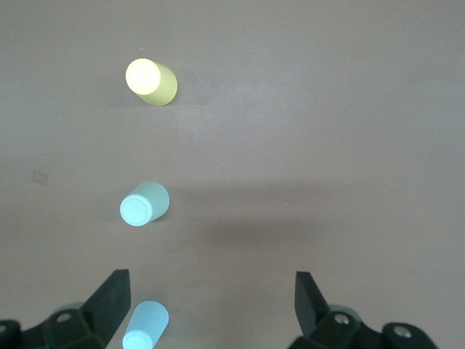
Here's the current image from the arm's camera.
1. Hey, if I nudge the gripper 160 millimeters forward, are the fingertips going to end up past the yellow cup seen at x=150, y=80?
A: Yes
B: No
B
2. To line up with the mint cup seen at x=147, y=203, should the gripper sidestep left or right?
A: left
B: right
A
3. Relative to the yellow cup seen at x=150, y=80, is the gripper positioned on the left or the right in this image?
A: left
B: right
B
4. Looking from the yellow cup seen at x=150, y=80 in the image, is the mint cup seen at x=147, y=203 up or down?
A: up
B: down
B
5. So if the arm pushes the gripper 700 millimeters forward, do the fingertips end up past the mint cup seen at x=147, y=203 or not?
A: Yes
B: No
A
